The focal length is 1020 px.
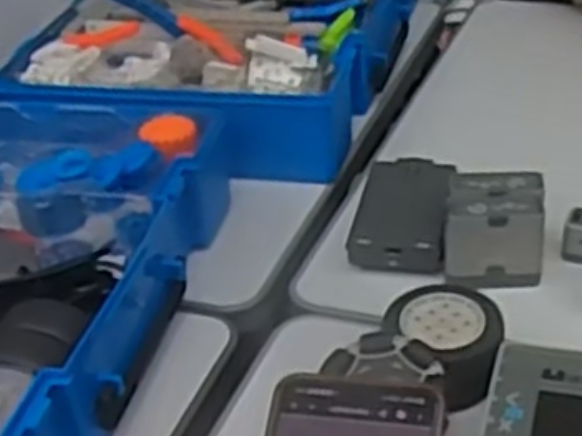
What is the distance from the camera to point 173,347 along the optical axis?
0.571m

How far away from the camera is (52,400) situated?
0.462 metres

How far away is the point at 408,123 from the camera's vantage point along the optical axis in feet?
2.531

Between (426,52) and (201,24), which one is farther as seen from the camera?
(426,52)

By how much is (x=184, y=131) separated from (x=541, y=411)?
0.967 feet

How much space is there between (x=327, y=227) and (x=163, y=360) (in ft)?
0.530

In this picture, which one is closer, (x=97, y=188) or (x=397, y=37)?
(x=97, y=188)

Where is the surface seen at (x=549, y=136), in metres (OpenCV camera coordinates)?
(0.181, -0.057, 0.719)

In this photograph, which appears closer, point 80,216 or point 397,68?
point 80,216

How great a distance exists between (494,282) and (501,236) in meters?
0.027

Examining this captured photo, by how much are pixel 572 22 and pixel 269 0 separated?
25.5cm

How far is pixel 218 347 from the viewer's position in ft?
1.880

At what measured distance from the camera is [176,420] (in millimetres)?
527

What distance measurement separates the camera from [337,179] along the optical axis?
72.5cm

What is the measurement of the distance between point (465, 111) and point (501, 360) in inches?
11.64

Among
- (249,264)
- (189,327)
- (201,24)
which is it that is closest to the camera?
(189,327)

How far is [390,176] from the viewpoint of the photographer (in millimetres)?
670

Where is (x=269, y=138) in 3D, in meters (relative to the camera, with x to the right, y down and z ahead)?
(-0.014, -0.053, 0.687)

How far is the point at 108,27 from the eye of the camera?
2.679ft

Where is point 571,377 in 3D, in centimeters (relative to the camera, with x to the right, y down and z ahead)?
(13.5, 7.7, 48.8)

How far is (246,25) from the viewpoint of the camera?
0.798m

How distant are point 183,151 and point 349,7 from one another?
0.240m

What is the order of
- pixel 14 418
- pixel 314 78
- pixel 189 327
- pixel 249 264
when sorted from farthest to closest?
pixel 314 78 > pixel 249 264 > pixel 189 327 > pixel 14 418
